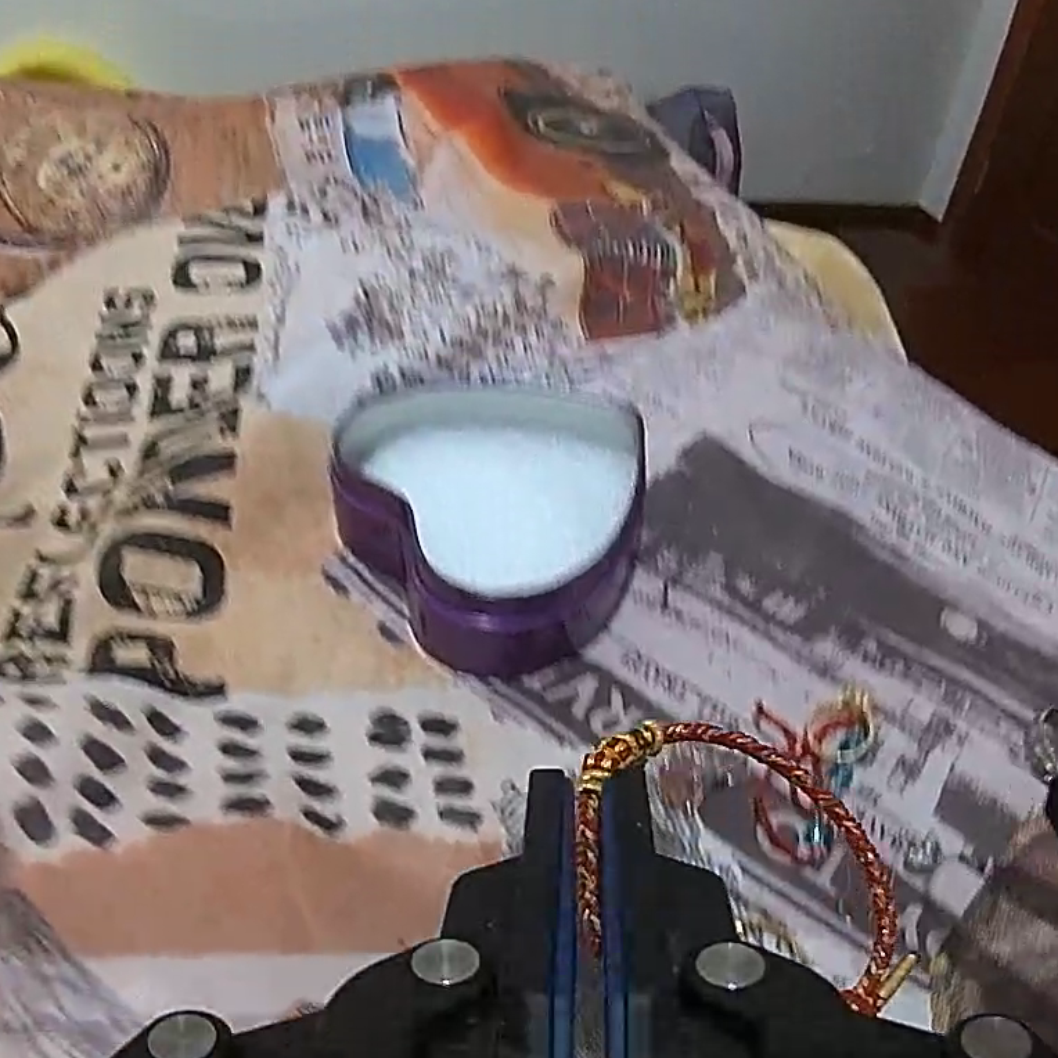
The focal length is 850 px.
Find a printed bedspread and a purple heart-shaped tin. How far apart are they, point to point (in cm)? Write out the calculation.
Printed bedspread: at (32, 737), depth ≈ 16.5 cm
Purple heart-shaped tin: at (493, 499), depth ≈ 25.1 cm
Gap in the image plane ≈ 11.8 cm
Depth gap = 25.1 - 16.5 = 8.6 cm
Distance = sqrt(gap in the image plane^2 + depth gap^2) = sqrt(11.8^2 + 8.6^2) = 14.6 cm
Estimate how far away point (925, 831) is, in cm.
21.1
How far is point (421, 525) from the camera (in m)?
0.23
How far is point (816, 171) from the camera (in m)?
1.85
